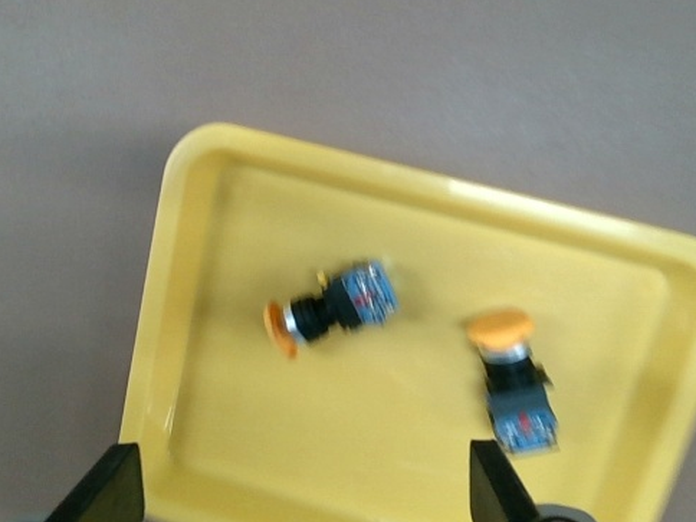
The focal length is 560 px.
Q1. Work out how far the tray near (x=210, y=189) is from the camera's viewpoint. Report lengths in metres.
A1. 0.347 m

Q2. At what distance from the camera does pixel (x=585, y=55) appear, in metres?
A2. 0.312 m

Q3. Measure the straight-line distance from the tray near (x=210, y=189) to pixel (x=91, y=365). Report lengths in metres.
A3. 0.155 m

Q4. Say the depth of pixel (x=539, y=258). Report lengths in metres.
A4. 0.336 m

Q5. Pixel (x=91, y=365) vs pixel (x=522, y=488), which is nearer the lens?
A5. pixel (x=522, y=488)

